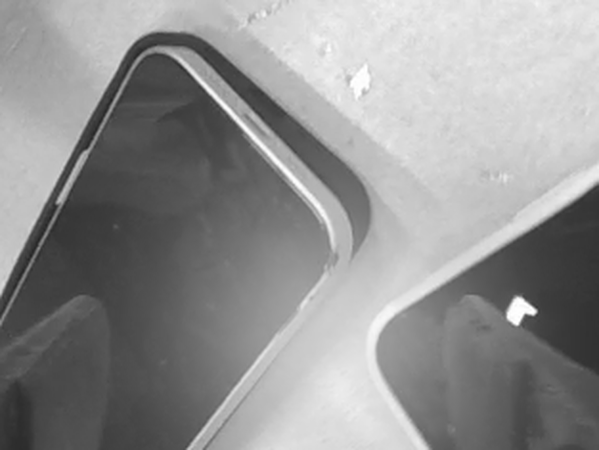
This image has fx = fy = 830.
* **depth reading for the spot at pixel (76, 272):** 22.5 cm
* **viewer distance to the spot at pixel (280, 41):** 19.6 cm
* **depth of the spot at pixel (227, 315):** 20.3 cm
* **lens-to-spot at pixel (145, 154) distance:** 20.5 cm
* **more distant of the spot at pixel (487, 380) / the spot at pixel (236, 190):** the spot at pixel (236, 190)
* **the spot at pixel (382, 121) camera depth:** 18.7 cm
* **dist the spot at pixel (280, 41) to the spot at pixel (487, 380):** 10.6 cm
